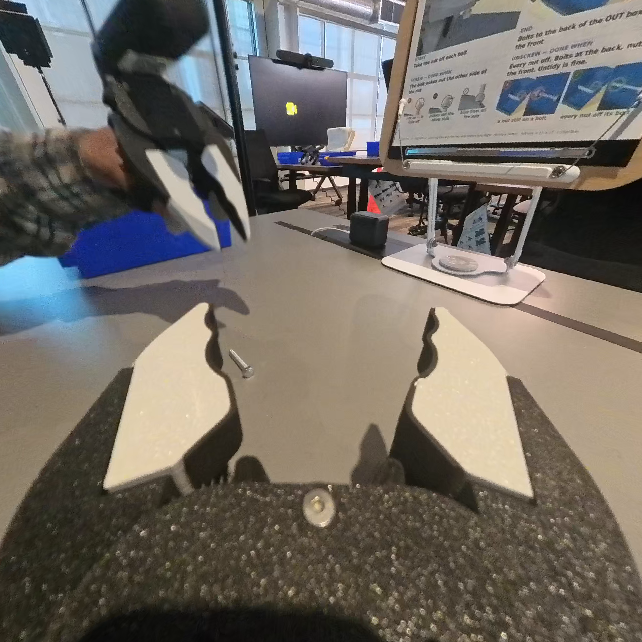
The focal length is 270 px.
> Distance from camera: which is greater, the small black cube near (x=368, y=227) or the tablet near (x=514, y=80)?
The small black cube
